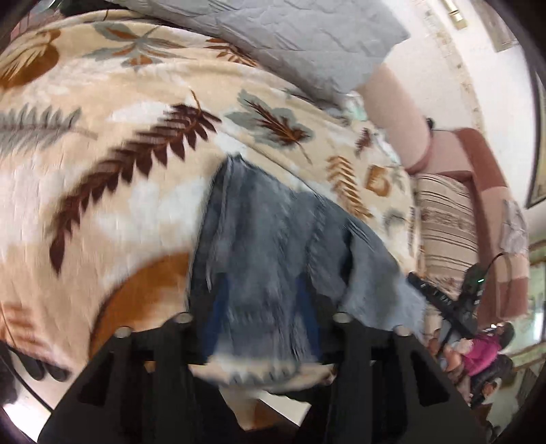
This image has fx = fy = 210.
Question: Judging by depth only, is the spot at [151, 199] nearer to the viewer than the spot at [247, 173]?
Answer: Yes

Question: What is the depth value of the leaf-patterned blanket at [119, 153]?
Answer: 0.149 meters

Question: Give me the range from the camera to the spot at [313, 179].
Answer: 0.311 meters

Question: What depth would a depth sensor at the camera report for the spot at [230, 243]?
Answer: 0.166 meters

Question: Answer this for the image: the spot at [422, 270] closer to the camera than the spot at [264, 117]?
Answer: No

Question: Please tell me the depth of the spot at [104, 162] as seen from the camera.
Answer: 0.140 meters

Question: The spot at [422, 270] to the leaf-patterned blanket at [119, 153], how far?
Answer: 0.800 meters

